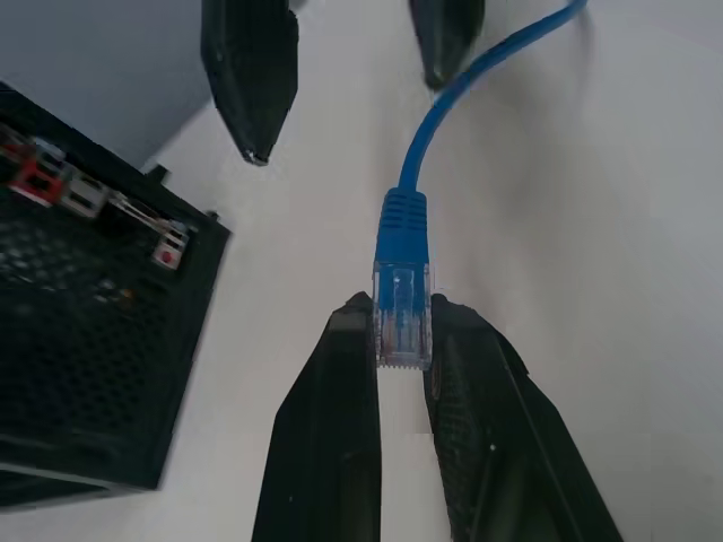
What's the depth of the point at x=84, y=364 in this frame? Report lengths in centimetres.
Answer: about 22.9 cm
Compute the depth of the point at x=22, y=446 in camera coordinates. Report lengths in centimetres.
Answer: about 19.7 cm
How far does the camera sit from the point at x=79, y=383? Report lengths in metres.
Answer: about 0.225 m
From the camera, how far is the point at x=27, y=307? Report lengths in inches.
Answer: about 8.6 in
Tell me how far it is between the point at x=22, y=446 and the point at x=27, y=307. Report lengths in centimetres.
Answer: about 6.5 cm
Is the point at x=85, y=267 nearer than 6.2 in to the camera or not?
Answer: no
